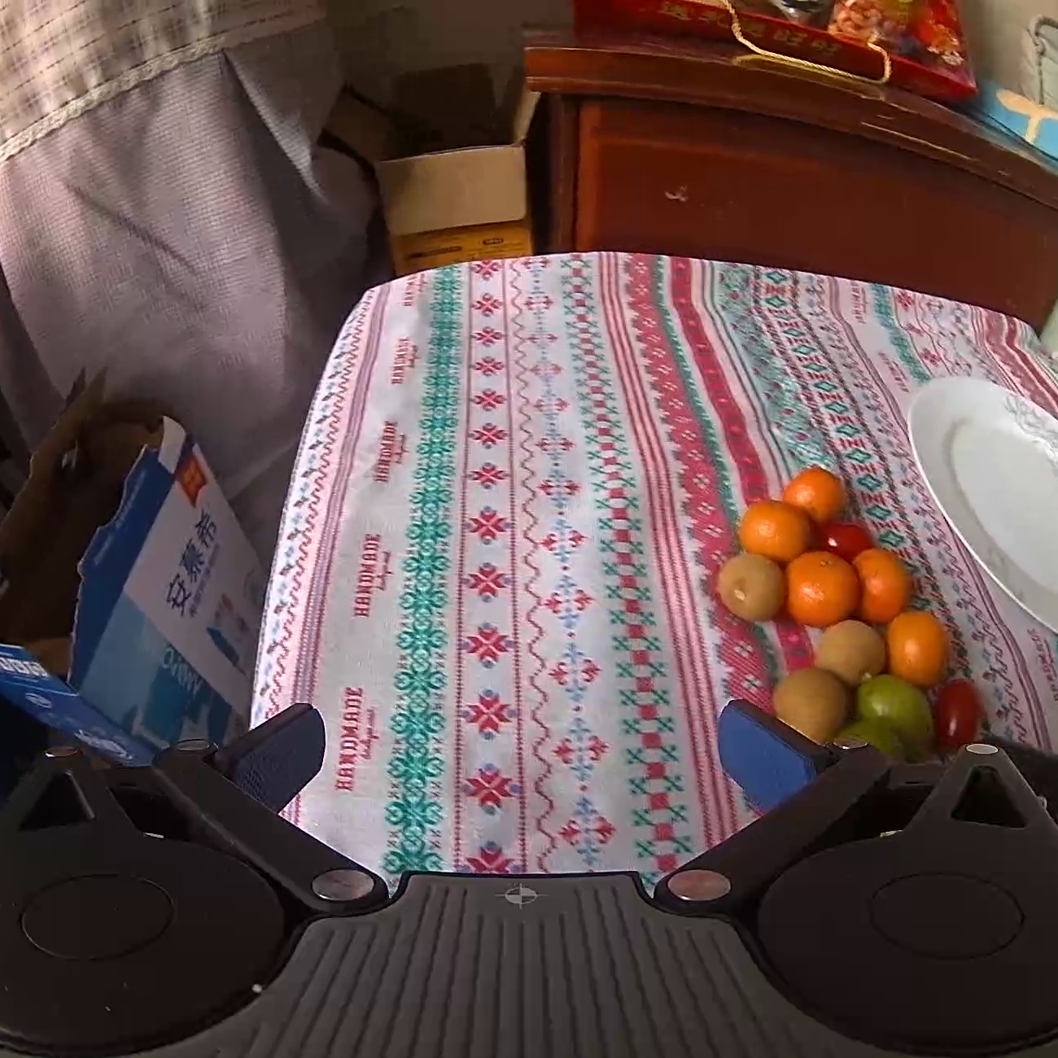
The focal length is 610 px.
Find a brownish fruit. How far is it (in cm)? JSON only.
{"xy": [749, 582], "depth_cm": 22.1}
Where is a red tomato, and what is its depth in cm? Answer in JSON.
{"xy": [958, 714], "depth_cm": 18.9}
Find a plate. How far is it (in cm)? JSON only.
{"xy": [1039, 512], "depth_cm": 26.2}
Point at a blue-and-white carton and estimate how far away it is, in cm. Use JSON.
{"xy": [112, 601], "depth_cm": 34.1}
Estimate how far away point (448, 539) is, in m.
0.256
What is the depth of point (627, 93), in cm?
26.7
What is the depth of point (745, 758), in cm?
12.1
